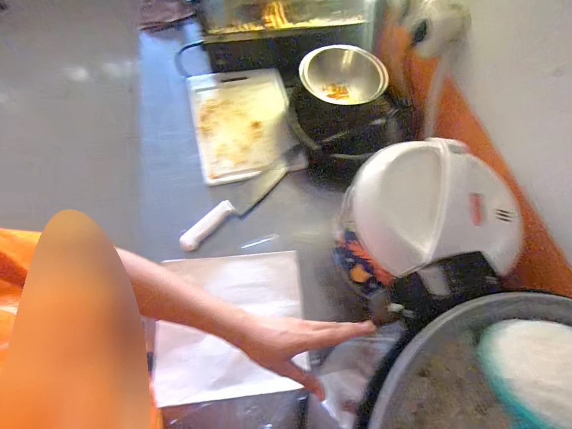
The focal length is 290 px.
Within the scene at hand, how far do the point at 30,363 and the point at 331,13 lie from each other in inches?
37.43

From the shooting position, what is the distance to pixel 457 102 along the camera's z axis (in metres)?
0.596

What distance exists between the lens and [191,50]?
30.66 inches

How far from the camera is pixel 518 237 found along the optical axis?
41.6 centimetres

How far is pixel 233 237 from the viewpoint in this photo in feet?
2.027

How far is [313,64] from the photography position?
0.702 meters

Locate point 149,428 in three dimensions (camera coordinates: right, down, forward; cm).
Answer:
(-22.3, 34.9, 47.6)

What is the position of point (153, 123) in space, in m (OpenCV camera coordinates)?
(-0.347, -0.239, 0.762)

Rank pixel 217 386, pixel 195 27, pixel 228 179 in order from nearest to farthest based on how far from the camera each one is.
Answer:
pixel 217 386, pixel 228 179, pixel 195 27

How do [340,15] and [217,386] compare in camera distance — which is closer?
[217,386]

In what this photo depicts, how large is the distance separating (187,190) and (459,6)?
0.643m

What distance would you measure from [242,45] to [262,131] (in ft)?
0.784

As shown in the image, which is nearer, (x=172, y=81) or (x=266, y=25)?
(x=266, y=25)

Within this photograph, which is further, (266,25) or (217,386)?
(266,25)

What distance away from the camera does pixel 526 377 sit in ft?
0.657

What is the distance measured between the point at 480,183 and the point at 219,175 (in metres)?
0.511

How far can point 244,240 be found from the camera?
618 mm

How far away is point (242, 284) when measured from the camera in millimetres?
578

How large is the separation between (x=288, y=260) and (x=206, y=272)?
6.50 inches

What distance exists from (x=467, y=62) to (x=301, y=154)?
0.362m

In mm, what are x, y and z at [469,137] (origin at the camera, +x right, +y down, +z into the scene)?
(396, -167, 627)

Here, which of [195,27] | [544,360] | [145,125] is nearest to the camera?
[544,360]

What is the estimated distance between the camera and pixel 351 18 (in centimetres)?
74.1
